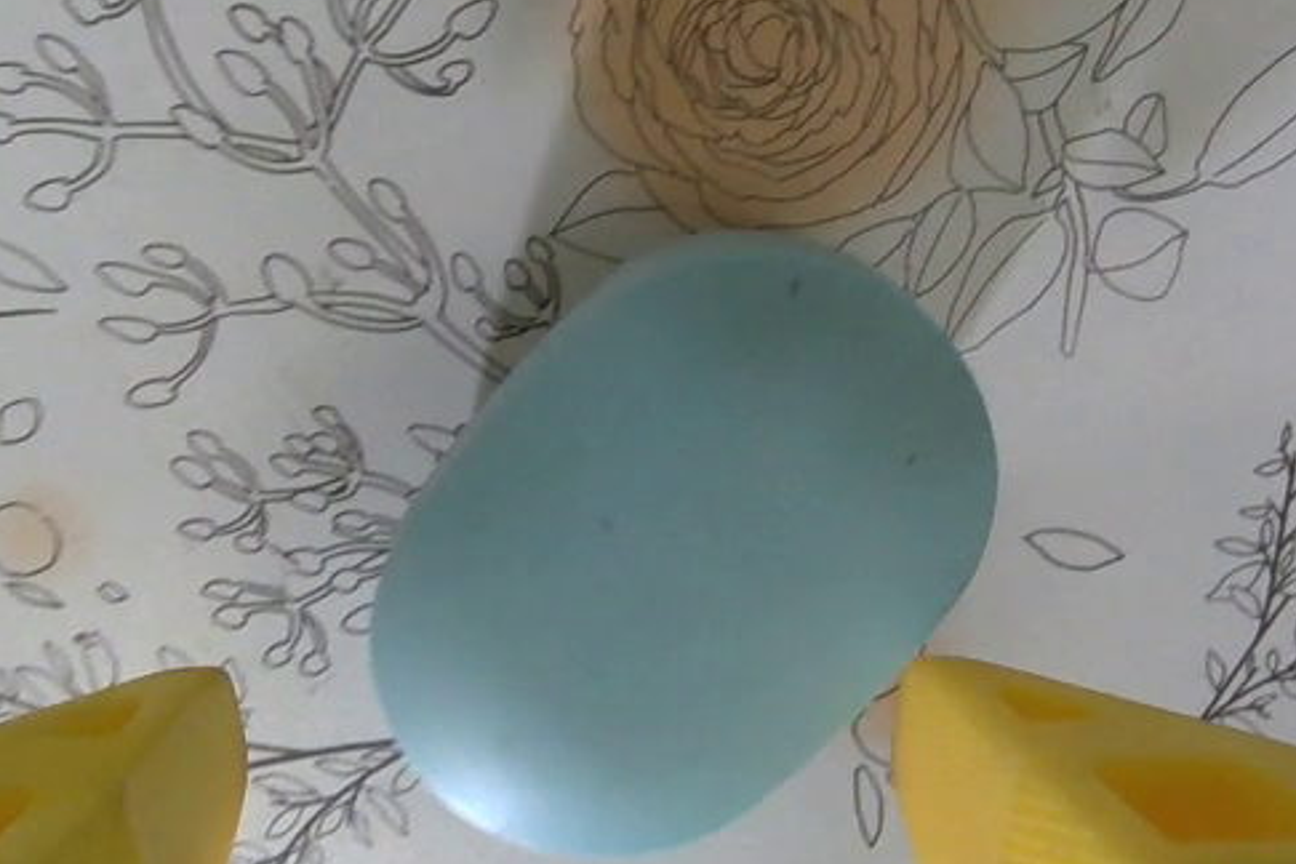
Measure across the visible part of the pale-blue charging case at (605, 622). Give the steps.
Real span ≈ 5.1 cm
Endpoints: (436, 793), (918, 310)
Span in the image = √((918 − 436)² + (793 − 310)²) = 682 px
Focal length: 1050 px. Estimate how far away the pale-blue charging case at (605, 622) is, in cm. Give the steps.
Distance from the camera = focal length × real span ÷ span in the image = 1050 × 5.1 ÷ 682 = 7.9 cm
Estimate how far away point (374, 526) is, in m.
0.112
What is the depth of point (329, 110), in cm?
10.4
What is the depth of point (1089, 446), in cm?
10.6
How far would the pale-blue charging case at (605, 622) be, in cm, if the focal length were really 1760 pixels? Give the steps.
Distance from the camera = focal length × real span ÷ span in the image = 1760 × 5.1 ÷ 682 = 13.2 cm
